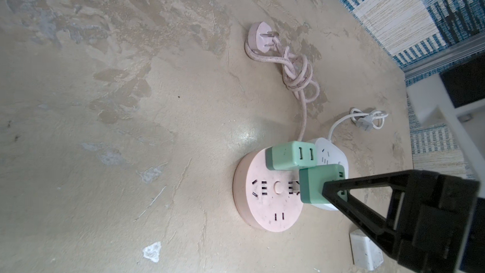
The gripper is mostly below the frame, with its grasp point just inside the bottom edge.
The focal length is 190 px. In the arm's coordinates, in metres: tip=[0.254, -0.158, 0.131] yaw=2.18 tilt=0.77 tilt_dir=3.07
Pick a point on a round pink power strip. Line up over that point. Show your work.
Round pink power strip: at (266, 190)
Going straight down, the gripper lands at: (174, 226)
Gap right in the picture ~ 0.100 m
Gap up in the picture ~ 0.033 m
Picture right, in the arm's axes = (cos(yaw), sin(yaw)) = (cos(2.18), sin(2.18)) = (-0.572, 0.820)
Picture up, in the arm's axes = (-sin(yaw), cos(yaw)) = (-0.820, -0.572)
Move = gap right * picture right + gap up * picture up = 0.100 * (-0.572, 0.820) + 0.033 * (-0.820, -0.572) = (-0.084, 0.063) m
New position = tip + move = (0.254, -0.158) + (-0.084, 0.063) = (0.170, -0.095) m
Length of the move = sqrt((-0.084)**2 + 0.063**2) = 0.105 m
Already lined up (within 0.02 m)? 0.105 >= 0.02, so no
